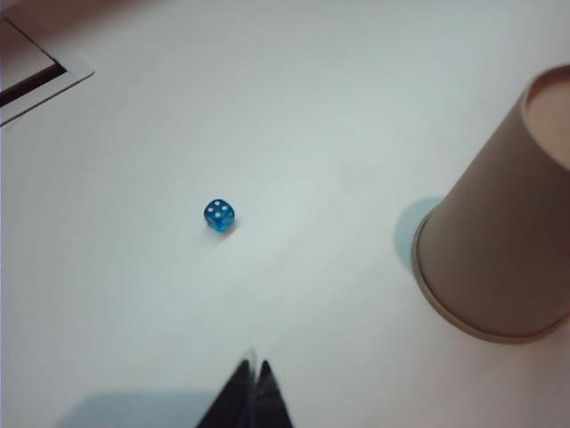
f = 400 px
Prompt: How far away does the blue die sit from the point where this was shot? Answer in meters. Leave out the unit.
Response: 0.20

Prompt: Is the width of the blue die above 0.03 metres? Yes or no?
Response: No.

